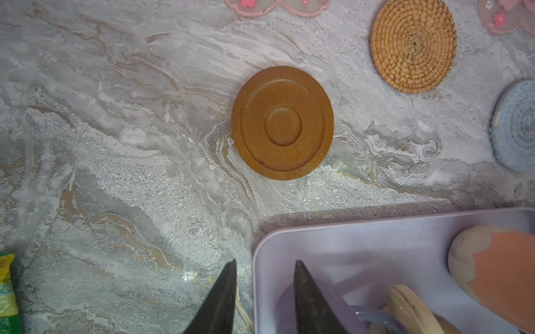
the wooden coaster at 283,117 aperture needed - 10.7 cm
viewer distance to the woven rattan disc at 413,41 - 21.4 cm
